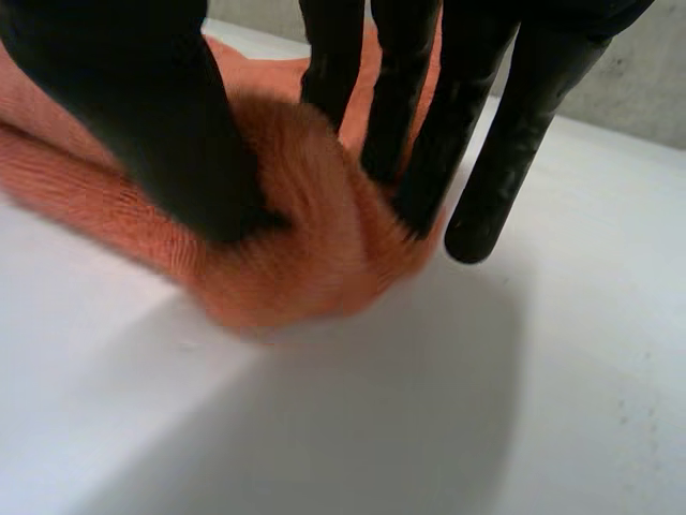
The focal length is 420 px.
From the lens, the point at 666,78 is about 20 inches away.
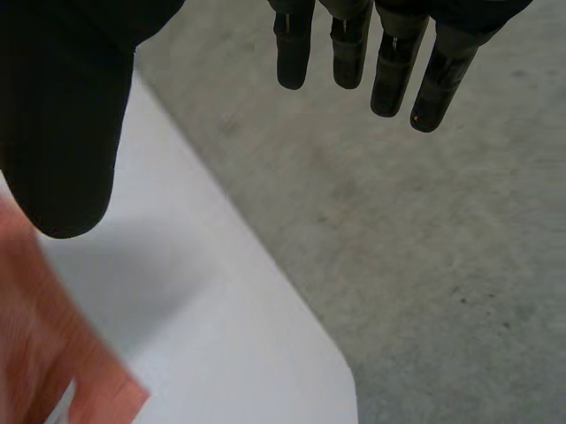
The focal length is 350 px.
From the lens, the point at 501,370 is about 22 inches away.
